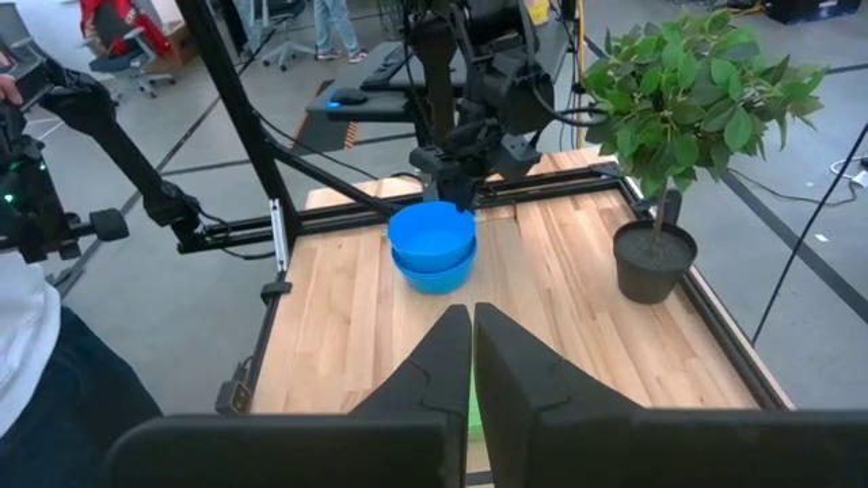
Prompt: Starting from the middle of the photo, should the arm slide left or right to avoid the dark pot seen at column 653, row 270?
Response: left

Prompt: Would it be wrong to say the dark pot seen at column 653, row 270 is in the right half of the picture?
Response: no

